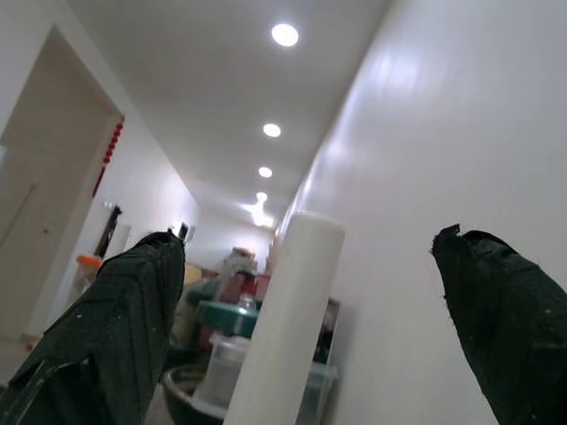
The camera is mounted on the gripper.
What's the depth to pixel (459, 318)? 0.089 meters
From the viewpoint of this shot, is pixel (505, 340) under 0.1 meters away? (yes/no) Yes
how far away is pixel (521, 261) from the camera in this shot 0.080 meters
